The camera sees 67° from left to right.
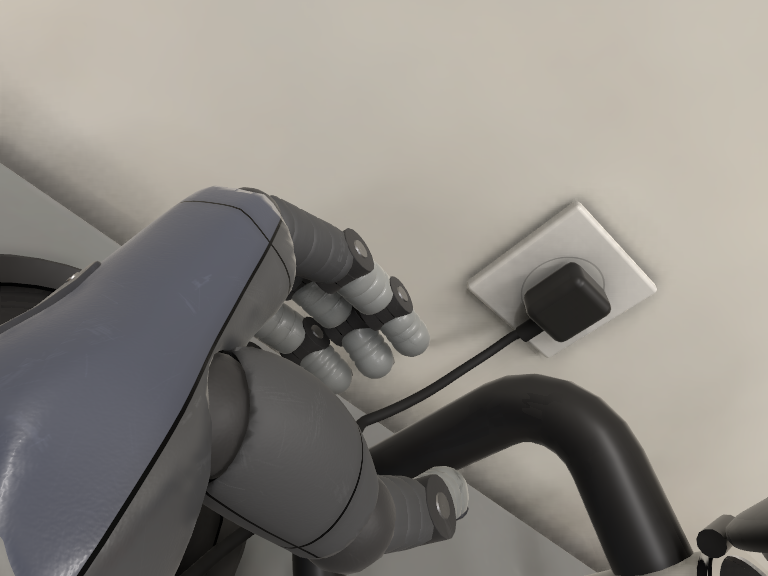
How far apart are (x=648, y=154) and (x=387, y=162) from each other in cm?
14.1

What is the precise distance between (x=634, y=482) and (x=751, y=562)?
0.048 m

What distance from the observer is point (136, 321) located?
0.088m

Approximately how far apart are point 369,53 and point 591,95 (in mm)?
115

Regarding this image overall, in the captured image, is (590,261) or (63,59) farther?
(590,261)

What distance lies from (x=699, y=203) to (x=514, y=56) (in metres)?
0.139

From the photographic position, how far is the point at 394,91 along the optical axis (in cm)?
30.0

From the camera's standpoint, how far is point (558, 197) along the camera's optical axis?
0.331m

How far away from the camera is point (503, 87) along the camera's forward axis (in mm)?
296

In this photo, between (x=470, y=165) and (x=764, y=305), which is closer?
(x=470, y=165)

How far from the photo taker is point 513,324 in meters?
0.376

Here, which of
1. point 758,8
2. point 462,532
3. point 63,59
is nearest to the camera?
point 758,8

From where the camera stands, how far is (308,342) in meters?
0.206

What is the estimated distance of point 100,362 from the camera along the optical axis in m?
0.079

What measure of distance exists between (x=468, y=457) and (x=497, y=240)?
0.170 metres

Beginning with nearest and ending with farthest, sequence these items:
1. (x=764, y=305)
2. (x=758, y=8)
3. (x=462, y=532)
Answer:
(x=758, y=8) < (x=764, y=305) < (x=462, y=532)

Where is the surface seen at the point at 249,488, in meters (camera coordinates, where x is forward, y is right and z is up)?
(0.097, -0.023, -0.034)

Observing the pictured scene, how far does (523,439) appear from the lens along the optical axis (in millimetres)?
199

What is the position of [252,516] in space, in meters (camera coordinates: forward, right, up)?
(0.102, -0.023, -0.040)

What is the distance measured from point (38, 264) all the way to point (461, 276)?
23.0cm

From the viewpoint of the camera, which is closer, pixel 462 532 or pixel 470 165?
pixel 470 165

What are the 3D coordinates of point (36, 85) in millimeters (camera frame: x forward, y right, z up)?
(307, -184, 107)

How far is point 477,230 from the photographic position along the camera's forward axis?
346mm
